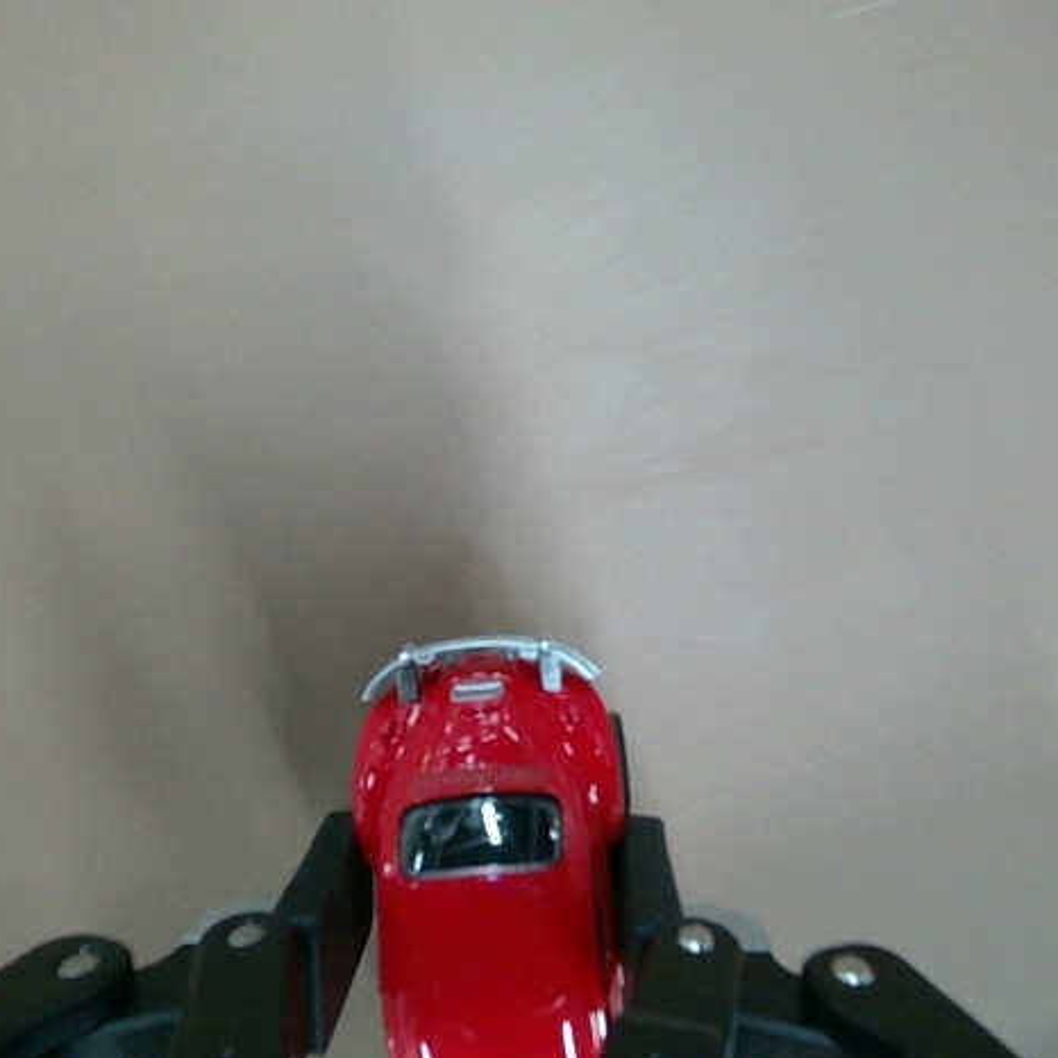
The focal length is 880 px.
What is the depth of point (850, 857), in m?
0.225
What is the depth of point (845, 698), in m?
0.219
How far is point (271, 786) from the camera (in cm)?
20.9
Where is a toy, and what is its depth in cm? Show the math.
Pixel: (486, 911)
Opposite edges: (371, 865), (614, 865)
Size in pixels = 614 − 371 = 243 px
Actual size ≈ 3.7 cm
Depth = focal length × actual size ÷ size in pixels = 880 × 3.7 ÷ 243 = 13.4 cm
